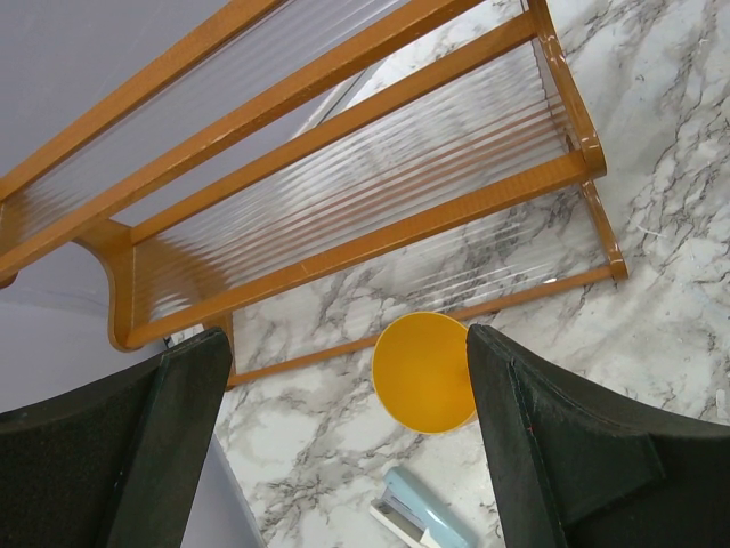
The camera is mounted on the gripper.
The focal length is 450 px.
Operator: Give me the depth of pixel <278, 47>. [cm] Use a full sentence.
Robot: From the lens, pixel <278, 47> is about 27.6 cm away.
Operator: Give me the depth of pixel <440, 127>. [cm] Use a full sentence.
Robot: From the lens, pixel <440, 127> is about 53.9 cm away.
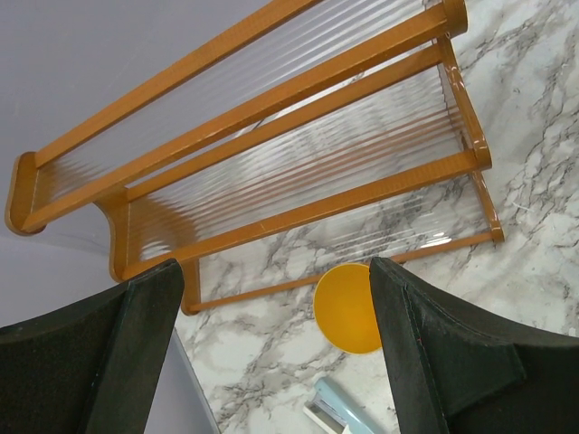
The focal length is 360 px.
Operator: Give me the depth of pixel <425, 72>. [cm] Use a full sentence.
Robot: From the lens, pixel <425, 72> is about 53.4 cm away.
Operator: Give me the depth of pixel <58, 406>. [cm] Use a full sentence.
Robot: From the lens, pixel <58, 406> is about 7.0 cm away.
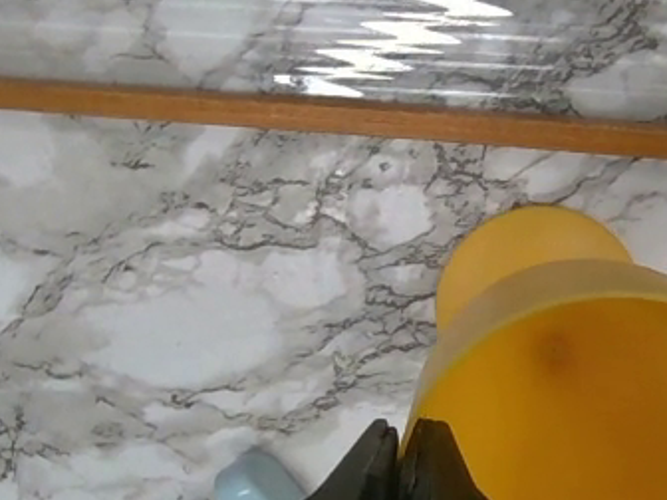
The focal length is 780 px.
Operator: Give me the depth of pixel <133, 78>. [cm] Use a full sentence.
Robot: From the lens, pixel <133, 78> is about 30.6 cm away.
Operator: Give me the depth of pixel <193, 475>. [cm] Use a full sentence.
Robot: From the lens, pixel <193, 475> is about 32.7 cm away.
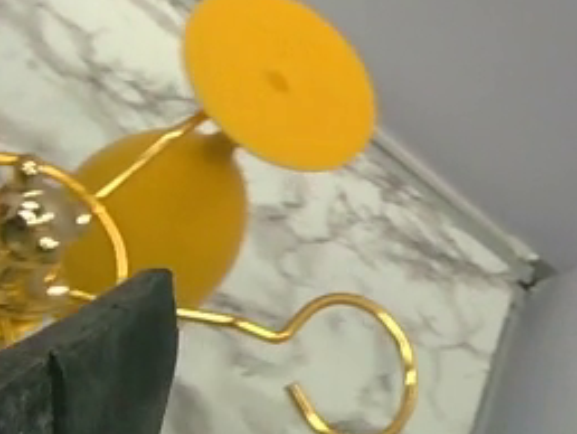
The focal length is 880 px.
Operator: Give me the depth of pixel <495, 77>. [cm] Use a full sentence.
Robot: From the lens, pixel <495, 77> is about 69.7 cm away.
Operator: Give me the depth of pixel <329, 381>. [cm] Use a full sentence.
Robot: From the lens, pixel <329, 381> is about 64.2 cm away.
